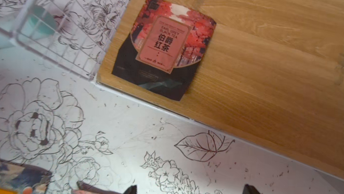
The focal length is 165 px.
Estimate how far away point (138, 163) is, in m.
0.162
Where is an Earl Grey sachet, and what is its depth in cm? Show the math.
Position in the image: (162, 45)
Opposite edges: (145, 88), (182, 6)
Apparent size = sqrt((182 - 145)**2 + (88 - 6)**2) = 90 px
Physical size ~ 8.9 cm
Depth = focal length * physical size / apparent size = 165 * 8.9 / 90 = 16.3 cm
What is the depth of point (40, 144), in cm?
16.8
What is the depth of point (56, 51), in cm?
18.6
